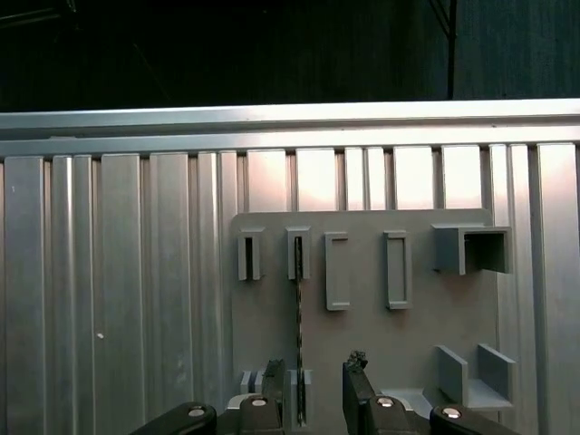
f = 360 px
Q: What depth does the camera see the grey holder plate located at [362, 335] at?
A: 28.2 cm
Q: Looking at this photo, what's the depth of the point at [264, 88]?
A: 111.5 cm
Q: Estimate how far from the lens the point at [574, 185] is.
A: 29.3 cm
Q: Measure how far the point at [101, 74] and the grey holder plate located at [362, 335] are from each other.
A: 118.5 cm
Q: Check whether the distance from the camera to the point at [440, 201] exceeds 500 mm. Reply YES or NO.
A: NO
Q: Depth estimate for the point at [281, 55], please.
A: 112.1 cm
